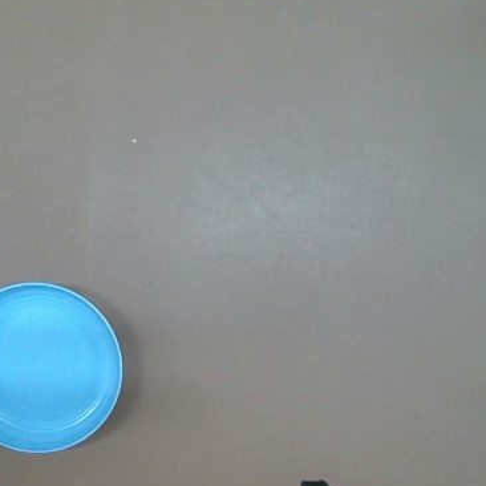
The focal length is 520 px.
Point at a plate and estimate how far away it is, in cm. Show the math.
Position in the image: (35, 349)
Endpoints: (36, 283), (36, 452)
Span in the image = 452 - 283 = 169 px
Actual span ≈ 19.6 cm
Distance = focal length × actual span / span in the image = 520 × 19.6 / 169 = 60.3 cm
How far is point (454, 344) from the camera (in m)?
0.612
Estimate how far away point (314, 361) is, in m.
0.611
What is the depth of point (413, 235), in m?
0.599
